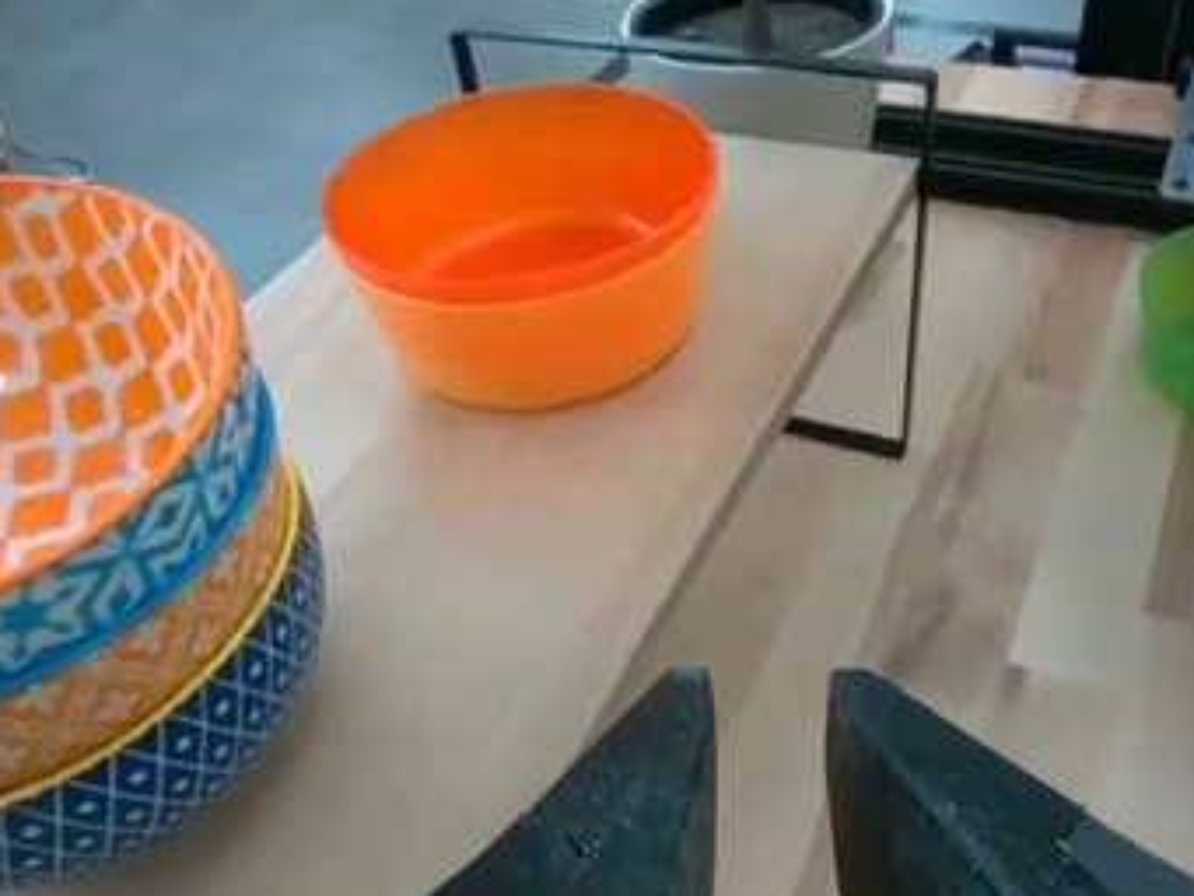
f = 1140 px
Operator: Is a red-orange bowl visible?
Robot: Yes.
